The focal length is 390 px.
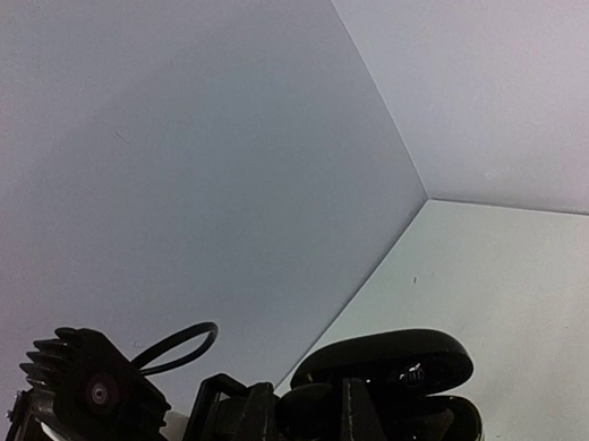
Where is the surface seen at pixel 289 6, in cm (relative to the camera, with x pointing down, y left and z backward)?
(-32.8, 1.1, -53.5)

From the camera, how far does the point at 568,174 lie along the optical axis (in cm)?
50.2

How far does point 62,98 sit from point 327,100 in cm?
39.3

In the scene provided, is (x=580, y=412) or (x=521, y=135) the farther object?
(x=521, y=135)

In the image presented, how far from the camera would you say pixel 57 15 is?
355mm

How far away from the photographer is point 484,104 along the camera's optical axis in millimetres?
532

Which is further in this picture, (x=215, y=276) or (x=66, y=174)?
(x=215, y=276)

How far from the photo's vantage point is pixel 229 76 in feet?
1.64

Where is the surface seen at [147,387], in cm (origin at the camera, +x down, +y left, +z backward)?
(6.3, 5.6, -13.2)

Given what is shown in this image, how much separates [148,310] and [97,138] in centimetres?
22.2

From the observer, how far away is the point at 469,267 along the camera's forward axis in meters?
0.57

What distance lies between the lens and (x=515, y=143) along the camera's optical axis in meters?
0.54

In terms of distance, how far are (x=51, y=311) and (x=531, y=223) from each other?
706 mm

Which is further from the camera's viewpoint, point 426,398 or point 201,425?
point 201,425

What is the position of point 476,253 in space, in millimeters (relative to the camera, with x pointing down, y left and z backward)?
(57, -295, -586)

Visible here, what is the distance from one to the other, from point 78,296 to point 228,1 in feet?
1.43

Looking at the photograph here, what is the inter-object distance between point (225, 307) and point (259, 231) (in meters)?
0.12

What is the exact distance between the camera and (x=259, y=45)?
1.700 feet

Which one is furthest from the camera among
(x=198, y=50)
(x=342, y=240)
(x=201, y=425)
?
(x=342, y=240)

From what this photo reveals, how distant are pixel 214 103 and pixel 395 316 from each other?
41.3 cm

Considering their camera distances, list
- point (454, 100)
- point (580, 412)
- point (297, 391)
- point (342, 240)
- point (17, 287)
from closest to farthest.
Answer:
point (297, 391) → point (580, 412) → point (17, 287) → point (454, 100) → point (342, 240)

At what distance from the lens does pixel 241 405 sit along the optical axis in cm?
16.0

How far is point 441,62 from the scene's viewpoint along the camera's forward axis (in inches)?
20.96
